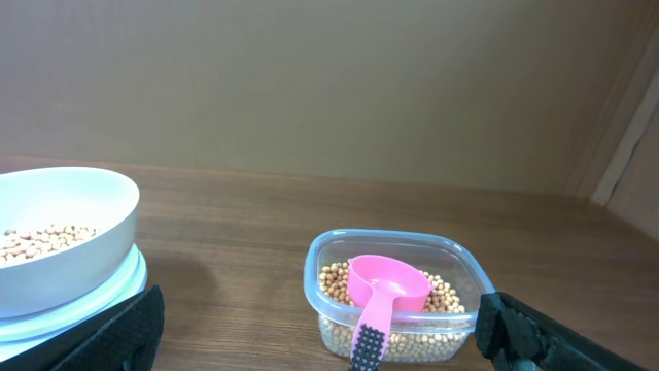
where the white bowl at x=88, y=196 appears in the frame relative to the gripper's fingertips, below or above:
above
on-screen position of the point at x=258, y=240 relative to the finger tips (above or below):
above
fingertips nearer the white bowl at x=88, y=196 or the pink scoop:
the pink scoop
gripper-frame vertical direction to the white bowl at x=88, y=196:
down
